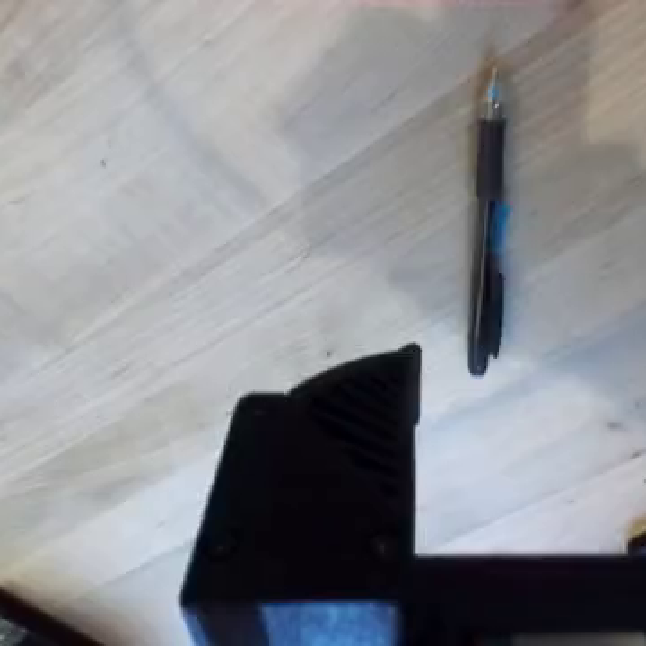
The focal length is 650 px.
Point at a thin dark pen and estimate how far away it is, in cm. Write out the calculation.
Position in the image: (485, 226)
Edge pixels: (483, 374), (497, 75)
Apparent size = √((497 − 483)² + (374 − 75)²) = 299 px
True size ≈ 13.9 cm
Depth = focal length × true size / apparent size = 650 × 13.9 / 299 = 30.2 cm
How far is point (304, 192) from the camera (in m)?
0.290
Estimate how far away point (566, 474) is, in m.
0.372
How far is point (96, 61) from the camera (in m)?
0.264
